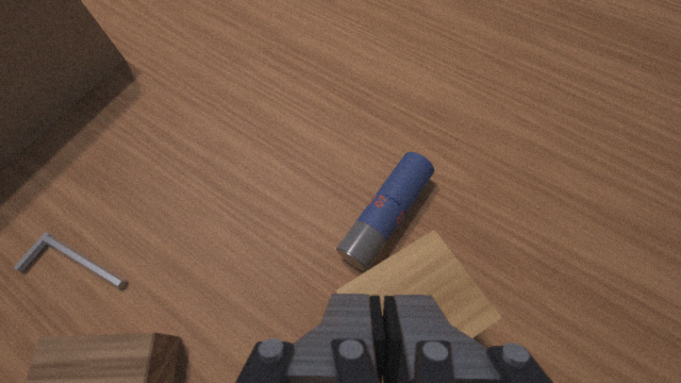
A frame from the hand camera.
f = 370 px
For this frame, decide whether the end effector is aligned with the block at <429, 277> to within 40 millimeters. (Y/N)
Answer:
Y.
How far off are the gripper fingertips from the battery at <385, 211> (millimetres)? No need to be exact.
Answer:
The battery at <385, 211> is 52 millimeters away.
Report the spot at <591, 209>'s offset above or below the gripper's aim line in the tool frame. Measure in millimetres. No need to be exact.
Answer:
Estimate: 3 millimeters up.
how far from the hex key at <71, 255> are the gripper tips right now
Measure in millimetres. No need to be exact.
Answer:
I'd put it at 129 millimeters.
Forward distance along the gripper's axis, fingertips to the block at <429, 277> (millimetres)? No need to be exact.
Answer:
The block at <429, 277>: 15 millimeters.
